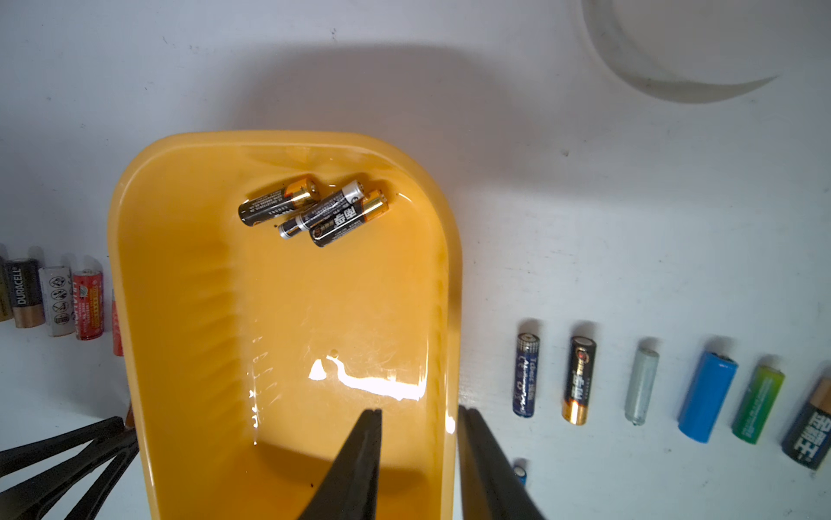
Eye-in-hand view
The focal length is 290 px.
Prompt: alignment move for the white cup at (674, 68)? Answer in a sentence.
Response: Slide 0.133 m to the right and 0.103 m up.

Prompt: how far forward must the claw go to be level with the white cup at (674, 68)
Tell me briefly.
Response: About 0.114 m, forward only.

